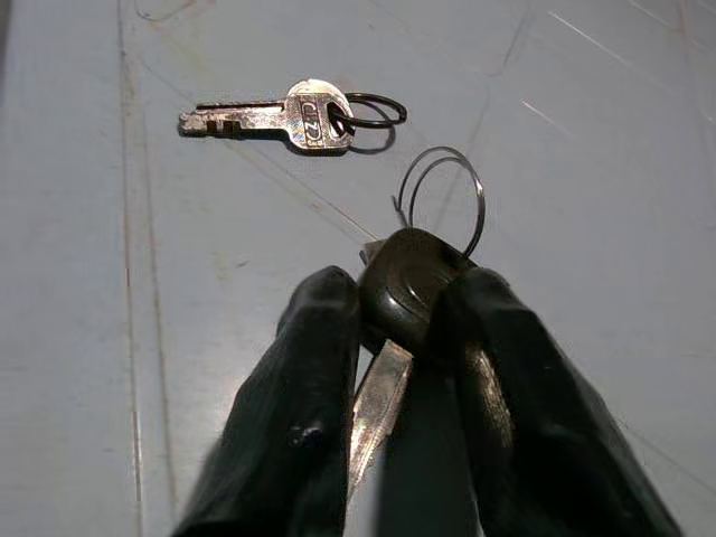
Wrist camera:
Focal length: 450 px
Query: What distance separates the key at (405, 293) from the camera? Answer in a sentence.
Result: From the lens, the key at (405, 293) is about 4.0 inches away.
Query: in the picture how much farther away the spot at (537, 91) is than the spot at (123, 330)
Answer in a sentence.
Result: How much farther the spot at (537, 91) is than the spot at (123, 330) from the camera: 3.8 inches.
Query: Range to the spot at (73, 411)? Answer in a sentence.
Result: The z-distance from the camera to the spot at (73, 411) is 3.3 inches.
Query: How far into the scene is the spot at (165, 425), counting from the camera? Answer in a sentence.
Result: Seen from the camera, the spot at (165, 425) lies at a depth of 3.4 inches.
Query: what depth is the spot at (564, 232) at
Answer in a sentence.
Result: Measured from the camera, the spot at (564, 232) is 5.8 inches away.
Query: Where along the depth axis is the spot at (481, 272), counting from the camera? Answer in a sentence.
Result: Measured from the camera, the spot at (481, 272) is 3.8 inches away.
